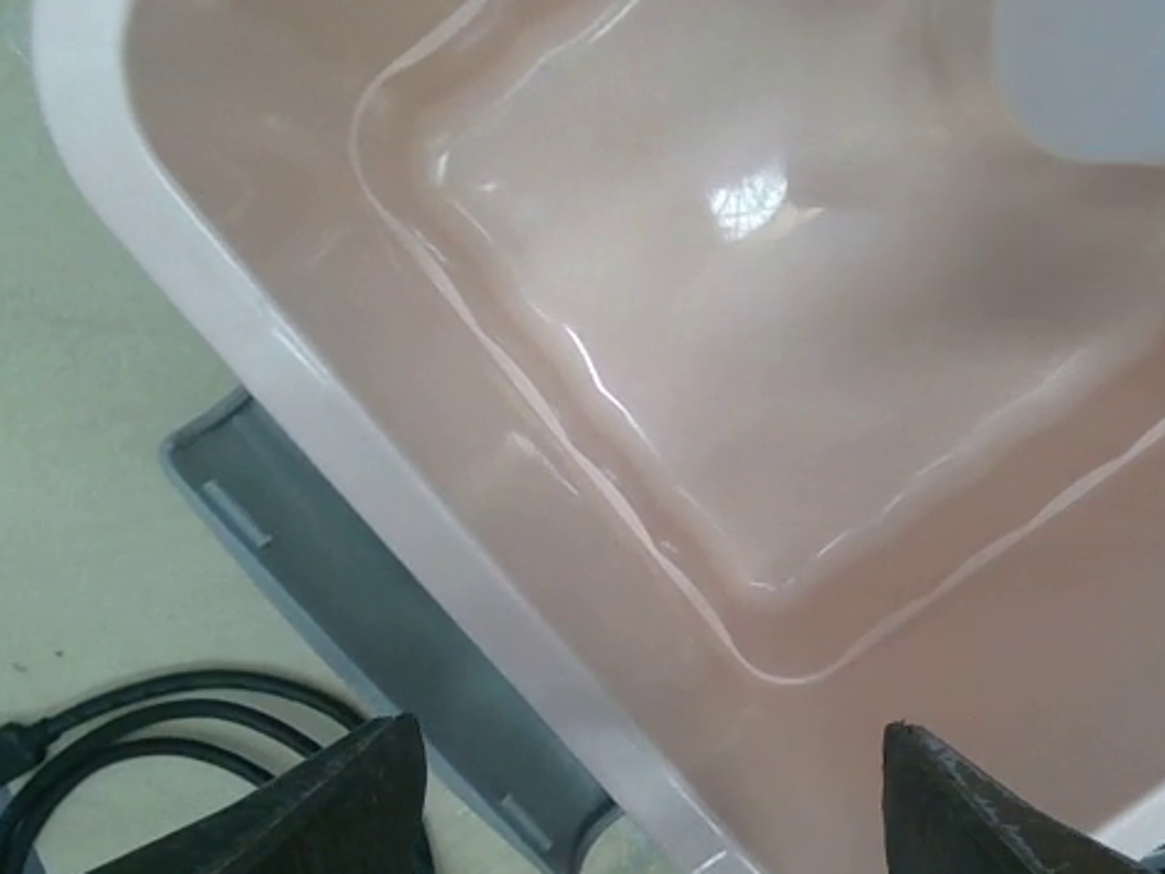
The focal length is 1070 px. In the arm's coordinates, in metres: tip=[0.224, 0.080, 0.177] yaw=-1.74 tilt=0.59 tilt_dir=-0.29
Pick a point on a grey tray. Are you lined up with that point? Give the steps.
Grey tray: at (393, 645)
Spot straight below the gripper: (639, 629)
Error right in the picture ≈ -0.041 m
Error up in the picture ≈ 0.002 m
Picture right, in the arm's axes = (cos(yaw), sin(yaw)) = (cos(-1.74), sin(-1.74)) = (-0.168, -0.986)
Picture up, in the arm's axes = (-sin(yaw), cos(yaw)) = (0.986, -0.168)
Move = error right * picture right + error up * picture up = -0.041 * (-0.168, -0.986) + 0.002 * (0.986, -0.168) = (0.009, 0.040) m
New position = tip + move = (0.224, 0.080) + (0.009, 0.040) = (0.233, 0.120) m
Distance to move = sqrt(0.009^2 + 0.040^2) = 0.041 m
Lined up (within 0.02 m)? 0.041 >= 0.02, so no
